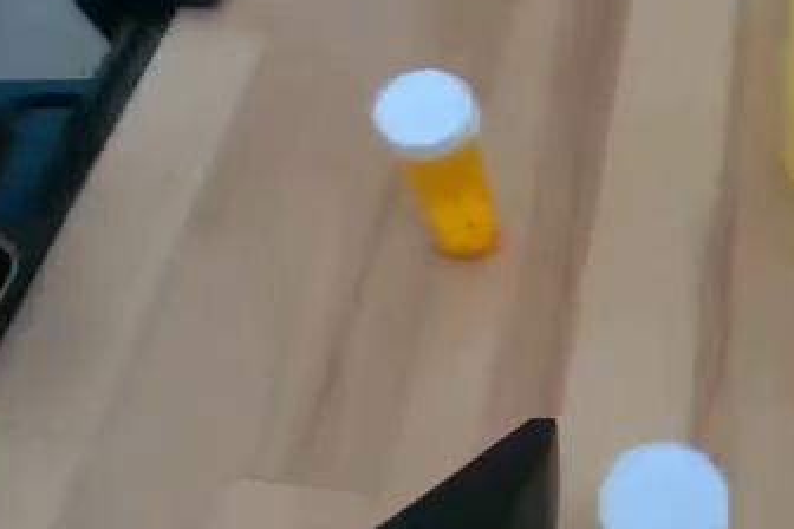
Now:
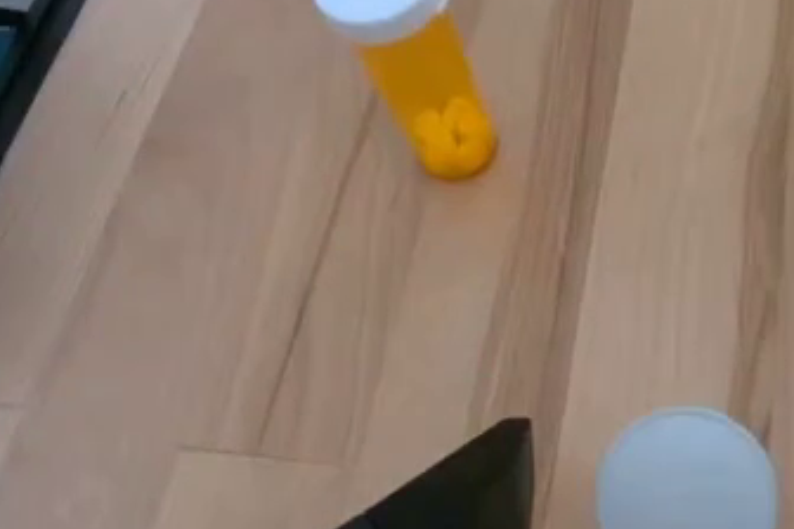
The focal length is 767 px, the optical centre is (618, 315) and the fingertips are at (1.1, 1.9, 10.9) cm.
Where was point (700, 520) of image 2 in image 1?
[676, 519]
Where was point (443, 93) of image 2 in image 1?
[459, 191]
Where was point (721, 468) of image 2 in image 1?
[689, 485]
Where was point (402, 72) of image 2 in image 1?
[437, 181]
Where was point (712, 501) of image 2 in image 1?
[685, 505]
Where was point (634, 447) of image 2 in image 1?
[621, 472]
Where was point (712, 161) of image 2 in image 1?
[674, 247]
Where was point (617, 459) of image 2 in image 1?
[609, 482]
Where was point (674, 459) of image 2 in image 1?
[653, 480]
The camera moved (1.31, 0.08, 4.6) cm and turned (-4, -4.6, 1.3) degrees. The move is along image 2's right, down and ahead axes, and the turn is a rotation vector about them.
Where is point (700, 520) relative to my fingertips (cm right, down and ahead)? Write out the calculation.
In image 1: (676, 519)
Lens distortion: small
With the camera's turn undone = (676, 519) rotated by (4, 4.6, -1.3) degrees = (741, 462)
Parallax in y = 462 - 520 = -58 px
Pixels from centre = 462 - 315 = 147 px
Depth = (focal length × move down - pixels from centre × move ahead) / parallax = (767 × 0.08 - 147 × 4.6) / (-58) = (61.36 - 676.2) / (-58) = -614.84 / (-58) = 10.6 cm
Right of the camera = (x - centre x) × depth / focal length = (700 - 618) × 10.6 / 767 = 1.1 cm
Down from the camera = (y - centre y) × depth / focal length = (520 - 315) × 10.6 / 767 = 2.8 cm
From the fingertips = (right, down, depth) - fingertips = (1.1, 2.8, 10.6) - (1.1, 1.9, 10.9) = (0.0, 0.9, -0.3) cm
Between the fingers? yes
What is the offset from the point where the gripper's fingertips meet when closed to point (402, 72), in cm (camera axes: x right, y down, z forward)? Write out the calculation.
In image 1: (437, 181)
Lens distortion: small
With the camera's turn undone = (437, 181) rotated by (4, 4.6, -1.3) degrees = (495, 131)
Parallax in x = 495 - 402 = 93 px
Pixels from centre = 495 - 618 = -123 px
Depth = (focal length × move right - pixels from centre × move ahead) / parallax = (767 × 1.31 - (-123) × 4.6) / 93 = (1004.77 - (-565.8)) / 93 = 1570.57 / 93 = 16.9 cm
Right of the camera = (x - centre x) × depth / focal length = (402 - 618) × 16.9 / 767 = -4.8 cm
Down from the camera = (y - centre y) × depth / focal length = (72 - 315) × 16.9 / 767 = -5.4 cm
From the fingertips = (right, down, depth) - fingertips = (-4.8, -5.4, 16.9) - (1.1, 1.9, 10.9) = (-5.9, -7.3, 6.0) cm
Between the fingers? no
